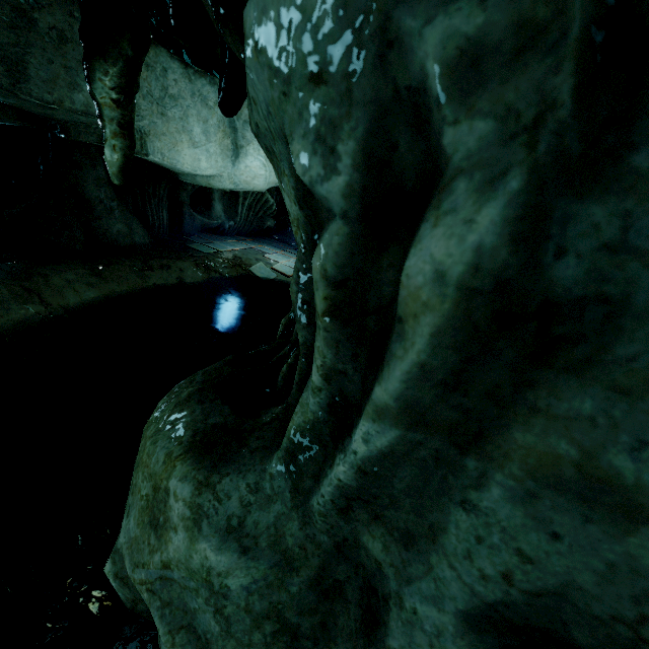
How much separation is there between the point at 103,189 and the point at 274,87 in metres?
9.38

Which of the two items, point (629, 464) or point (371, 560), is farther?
point (371, 560)

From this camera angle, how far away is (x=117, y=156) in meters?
1.85

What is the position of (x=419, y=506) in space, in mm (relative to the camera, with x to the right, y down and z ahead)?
(233, 446, 796)

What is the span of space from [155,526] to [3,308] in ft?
19.3

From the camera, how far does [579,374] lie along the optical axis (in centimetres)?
52

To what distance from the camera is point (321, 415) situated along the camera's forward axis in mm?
1054

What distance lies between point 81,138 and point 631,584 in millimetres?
7294

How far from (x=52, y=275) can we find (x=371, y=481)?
7432mm

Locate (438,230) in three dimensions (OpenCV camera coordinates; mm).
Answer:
(195, -160, 554)

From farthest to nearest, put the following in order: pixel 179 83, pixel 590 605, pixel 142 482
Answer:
pixel 179 83 → pixel 142 482 → pixel 590 605

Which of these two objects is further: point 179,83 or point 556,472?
point 179,83

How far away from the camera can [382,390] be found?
0.71 meters

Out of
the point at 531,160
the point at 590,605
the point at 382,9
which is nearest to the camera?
the point at 531,160

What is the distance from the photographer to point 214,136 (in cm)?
599

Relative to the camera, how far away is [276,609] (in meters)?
1.05

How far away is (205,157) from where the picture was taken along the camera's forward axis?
615cm

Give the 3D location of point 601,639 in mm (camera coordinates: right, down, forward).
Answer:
(501, 569, 586)

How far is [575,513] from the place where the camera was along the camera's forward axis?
558 mm

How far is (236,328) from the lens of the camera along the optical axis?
30.8 ft

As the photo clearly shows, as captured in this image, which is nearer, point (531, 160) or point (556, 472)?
point (531, 160)

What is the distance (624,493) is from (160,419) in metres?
1.63

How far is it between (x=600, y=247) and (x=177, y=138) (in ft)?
22.0
